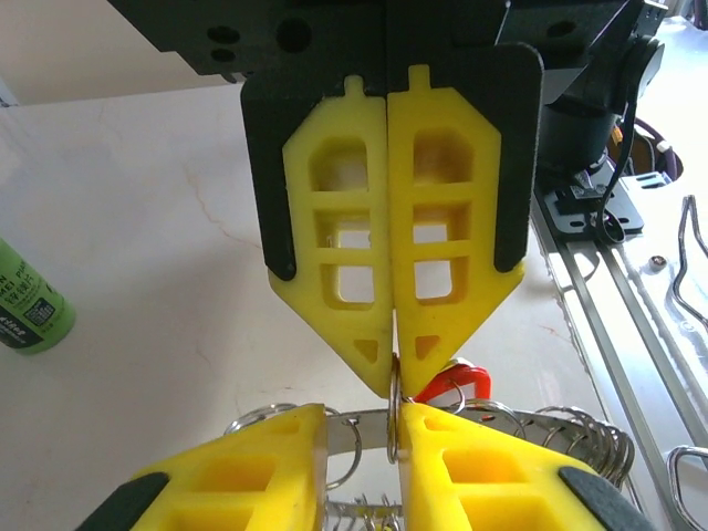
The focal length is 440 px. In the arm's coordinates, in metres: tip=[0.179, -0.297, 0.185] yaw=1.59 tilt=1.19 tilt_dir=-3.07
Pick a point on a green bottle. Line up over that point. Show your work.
Green bottle: pixel (28, 300)
Going straight down, the gripper lands: below the image
Gap right in the image ≈ -0.249 m
Gap up in the image ≈ 0.147 m
Image right, in the arm's axes = (cos(yaw), sin(yaw)) = (cos(1.59), sin(1.59)) = (-0.019, 1.000)
Image up, in the arm's axes = (-sin(yaw), cos(yaw)) = (-1.000, -0.019)
Move = gap right · image right + gap up · image up = -0.249 · (-0.019, 1.000) + 0.147 · (-1.000, -0.019) = (-0.142, -0.252) m
Target = tip + move = (0.179, -0.297) + (-0.142, -0.252) = (0.037, -0.549) m
Distance to move = √((-0.142)² + (-0.252)²) = 0.289 m
Lined up already (within 0.02 m)? 0.289 ≥ 0.02, so no
